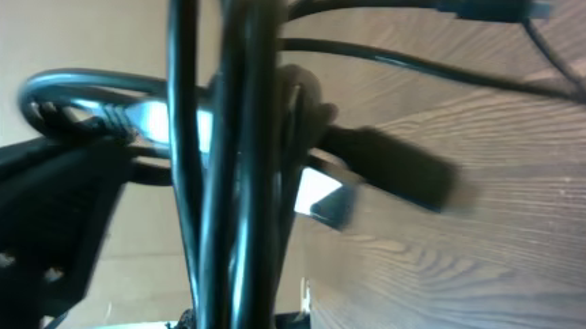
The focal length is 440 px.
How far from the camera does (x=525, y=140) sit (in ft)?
1.272

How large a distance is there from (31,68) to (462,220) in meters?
0.903

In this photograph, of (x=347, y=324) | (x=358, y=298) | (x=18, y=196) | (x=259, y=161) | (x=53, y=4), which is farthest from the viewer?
(x=53, y=4)

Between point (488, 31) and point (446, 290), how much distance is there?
0.884 feet

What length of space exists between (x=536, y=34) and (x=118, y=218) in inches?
32.84

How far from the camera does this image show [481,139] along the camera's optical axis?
437 mm

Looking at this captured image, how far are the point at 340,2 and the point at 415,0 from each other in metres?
0.254

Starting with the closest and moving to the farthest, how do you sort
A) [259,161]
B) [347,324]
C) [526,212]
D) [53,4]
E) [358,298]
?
[259,161]
[526,212]
[358,298]
[347,324]
[53,4]

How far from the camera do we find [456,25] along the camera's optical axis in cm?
46.7

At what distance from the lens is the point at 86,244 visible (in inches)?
6.60

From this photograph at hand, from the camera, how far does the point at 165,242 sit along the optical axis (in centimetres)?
95.8

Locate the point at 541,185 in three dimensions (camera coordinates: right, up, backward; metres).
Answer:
(0.196, -0.017, -0.375)

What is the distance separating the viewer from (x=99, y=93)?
0.479 feet

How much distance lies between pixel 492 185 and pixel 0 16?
3.293 feet

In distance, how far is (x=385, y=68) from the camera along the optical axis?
2.001ft

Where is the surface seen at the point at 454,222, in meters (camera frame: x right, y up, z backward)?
(0.167, -0.061, -0.483)

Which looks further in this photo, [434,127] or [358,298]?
[358,298]

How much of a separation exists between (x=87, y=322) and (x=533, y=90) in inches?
36.55

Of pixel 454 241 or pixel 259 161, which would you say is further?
pixel 454 241

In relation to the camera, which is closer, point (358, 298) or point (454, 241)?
point (454, 241)

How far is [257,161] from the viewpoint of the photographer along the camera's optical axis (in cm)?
7.2

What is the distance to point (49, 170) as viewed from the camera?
15.0cm

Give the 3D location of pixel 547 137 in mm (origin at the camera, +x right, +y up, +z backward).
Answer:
(196, 20, -367)
